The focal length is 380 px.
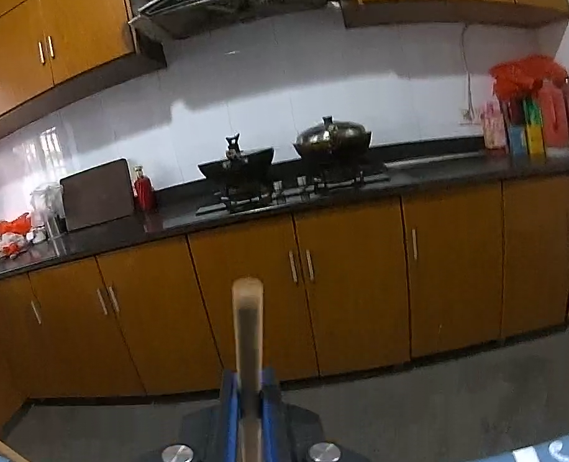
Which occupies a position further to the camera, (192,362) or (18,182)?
(18,182)

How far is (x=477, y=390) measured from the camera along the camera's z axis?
1.238 m

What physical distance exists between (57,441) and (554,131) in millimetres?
2657

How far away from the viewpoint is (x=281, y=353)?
144.4 centimetres

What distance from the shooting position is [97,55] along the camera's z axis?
4.464 ft

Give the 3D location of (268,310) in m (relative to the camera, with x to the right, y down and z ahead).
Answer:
(-0.058, 0.296, 1.399)

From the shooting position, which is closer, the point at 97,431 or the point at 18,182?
the point at 97,431

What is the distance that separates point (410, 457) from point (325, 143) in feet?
3.807

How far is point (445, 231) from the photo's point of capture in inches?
51.75

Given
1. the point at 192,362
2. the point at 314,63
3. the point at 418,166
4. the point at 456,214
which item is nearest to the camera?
the point at 456,214

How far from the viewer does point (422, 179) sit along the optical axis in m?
1.329

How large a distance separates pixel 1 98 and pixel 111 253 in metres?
1.025

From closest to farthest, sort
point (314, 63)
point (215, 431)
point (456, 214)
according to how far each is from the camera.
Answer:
point (215, 431) → point (456, 214) → point (314, 63)

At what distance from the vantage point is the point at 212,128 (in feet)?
5.920

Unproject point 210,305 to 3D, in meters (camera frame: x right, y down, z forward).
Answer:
(-0.275, 0.276, 1.393)

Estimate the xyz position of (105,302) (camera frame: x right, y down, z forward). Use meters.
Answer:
(-0.718, 0.272, 1.396)

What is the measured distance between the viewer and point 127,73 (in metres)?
1.618

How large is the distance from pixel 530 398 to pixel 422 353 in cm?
50.1

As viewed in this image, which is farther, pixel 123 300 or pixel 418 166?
pixel 418 166

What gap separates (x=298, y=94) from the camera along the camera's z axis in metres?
1.760

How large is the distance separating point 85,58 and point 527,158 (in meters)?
1.958

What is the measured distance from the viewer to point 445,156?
5.783ft

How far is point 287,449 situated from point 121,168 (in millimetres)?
1959
